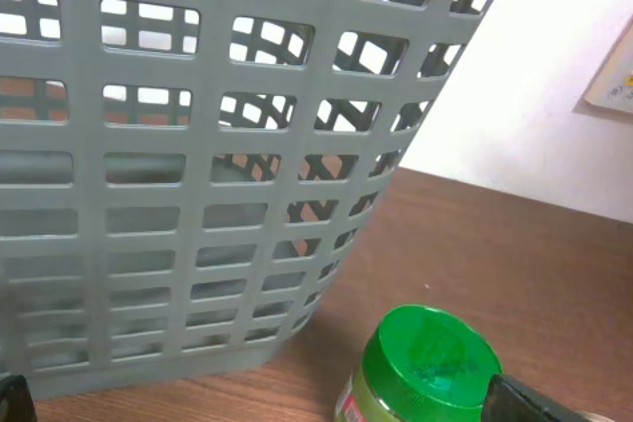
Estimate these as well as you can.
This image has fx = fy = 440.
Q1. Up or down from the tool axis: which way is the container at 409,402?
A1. In the gripper frame, the vertical direction toward the container at 409,402 is down.

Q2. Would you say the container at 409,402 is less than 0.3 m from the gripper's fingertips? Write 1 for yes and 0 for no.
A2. 1

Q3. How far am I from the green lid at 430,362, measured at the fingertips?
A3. The separation between the fingertips and the green lid at 430,362 measures 14.9 cm.

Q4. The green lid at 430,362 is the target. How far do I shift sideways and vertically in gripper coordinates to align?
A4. In the gripper's frame, pointing the fingers straight at the green lid at 430,362 calls for a shift of 8.3 cm to the right and 7.4 cm down.

